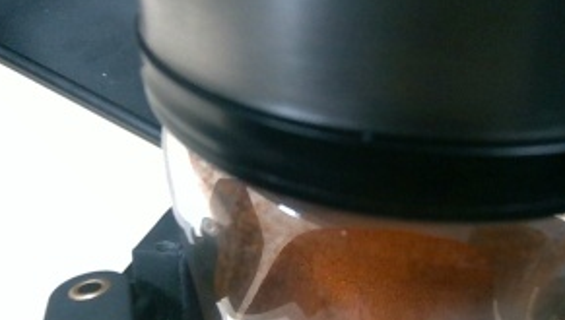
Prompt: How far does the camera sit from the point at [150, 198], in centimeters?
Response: 26.8cm.

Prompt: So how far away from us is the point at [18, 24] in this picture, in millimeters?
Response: 240mm.

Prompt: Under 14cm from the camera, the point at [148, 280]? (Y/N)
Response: Y.

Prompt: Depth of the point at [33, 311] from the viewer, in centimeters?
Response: 23.2cm.

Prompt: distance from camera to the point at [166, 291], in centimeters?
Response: 7.4cm.

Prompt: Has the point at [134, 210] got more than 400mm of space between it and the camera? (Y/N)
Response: N.

